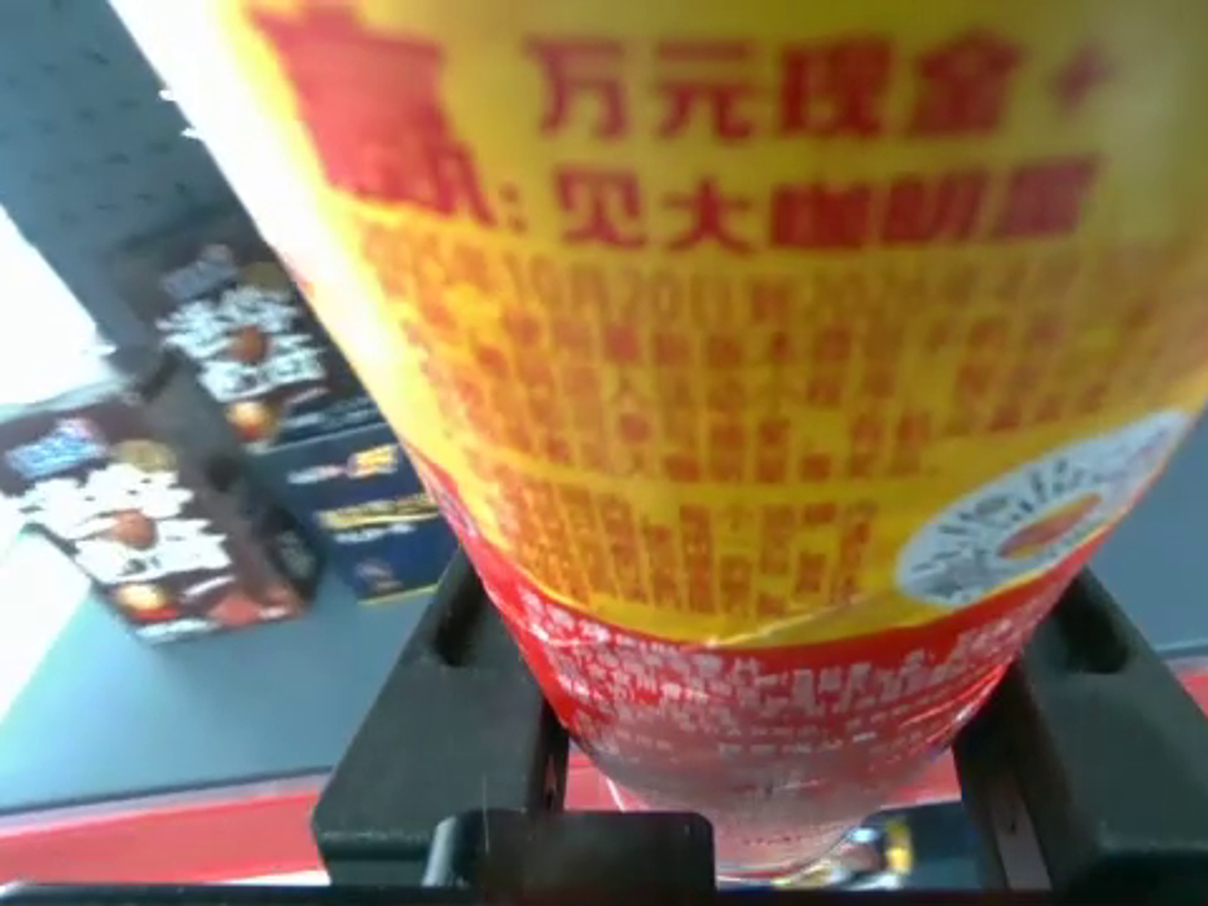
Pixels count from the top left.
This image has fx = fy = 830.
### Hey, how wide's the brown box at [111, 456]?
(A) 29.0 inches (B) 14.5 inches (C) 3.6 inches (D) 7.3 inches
(C) 3.6 inches

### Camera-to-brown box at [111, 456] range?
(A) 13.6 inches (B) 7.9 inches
(A) 13.6 inches

